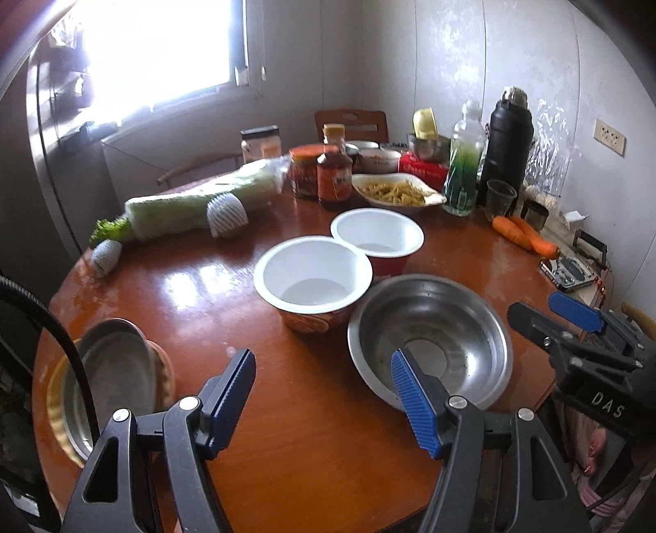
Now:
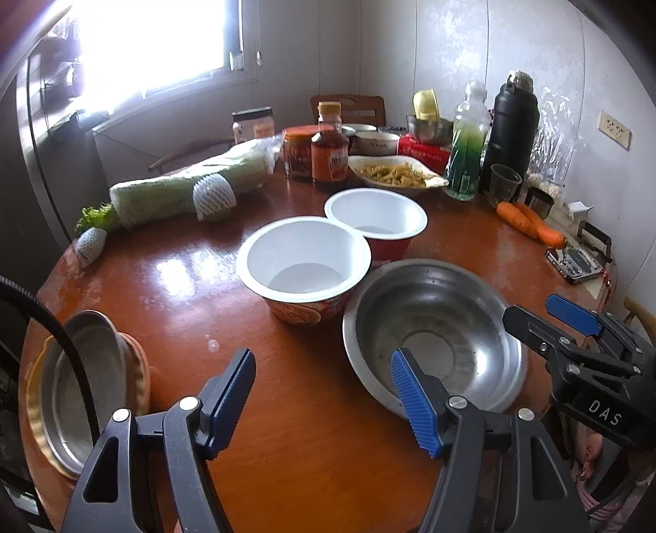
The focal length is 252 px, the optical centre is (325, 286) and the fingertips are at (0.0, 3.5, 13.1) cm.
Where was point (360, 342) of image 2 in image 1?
[363, 348]
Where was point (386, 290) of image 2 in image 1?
[386, 302]
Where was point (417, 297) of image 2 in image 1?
[415, 308]
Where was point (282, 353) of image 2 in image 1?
[294, 358]
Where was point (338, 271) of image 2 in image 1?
[343, 286]
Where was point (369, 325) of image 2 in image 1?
[371, 333]
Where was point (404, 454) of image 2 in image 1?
[403, 448]
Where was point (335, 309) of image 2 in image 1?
[341, 319]
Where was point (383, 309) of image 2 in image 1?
[384, 319]
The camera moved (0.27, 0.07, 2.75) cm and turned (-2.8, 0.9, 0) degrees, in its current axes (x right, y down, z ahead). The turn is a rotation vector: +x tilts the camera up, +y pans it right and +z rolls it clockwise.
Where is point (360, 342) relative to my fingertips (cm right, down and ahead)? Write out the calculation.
Same point in image 1: (363, 348)
Lens distortion: small
With the camera's turn undone = (363, 348) rotated by (2.8, -0.9, 0) degrees = (359, 335)
Shift in y = 335 − 342 = -7 px, too small to triangulate
Depth ≈ 16.6 cm
Right of the camera = (x − centre x) × depth ÷ focal length = (360 − 325) × 16.6 ÷ 252 = 2.3 cm
Down from the camera = (y − centre y) × depth ÷ focal length = (342 − 286) × 16.6 ÷ 252 = 3.7 cm
From the fingertips = (right, down, depth) − fingertips = (2.3, 3.7, 16.6) − (0.0, 3.5, 13.1) = (2.3, 0.2, 3.5) cm
If I closed now, would that point be between the fingertips? no
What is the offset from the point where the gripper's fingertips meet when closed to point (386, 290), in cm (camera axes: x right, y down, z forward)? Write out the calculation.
Same point in image 1: (386, 302)
Lens distortion: small
With the camera's turn undone = (386, 302) rotated by (2.8, -0.9, 0) degrees = (382, 290)
Shift in x = 382 − 386 = -4 px, too small to triangulate
Depth ≈ 19.8 cm
Right of the camera = (x − centre x) × depth ÷ focal length = (386 − 325) × 19.8 ÷ 252 = 4.8 cm
Down from the camera = (y − centre y) × depth ÷ focal length = (290 − 286) × 19.8 ÷ 252 = 0.3 cm
From the fingertips = (right, down, depth) − fingertips = (4.8, 0.3, 19.8) − (0.0, 3.5, 13.1) = (4.8, -3.2, 6.7) cm
If I closed now, would that point be between the fingertips? no
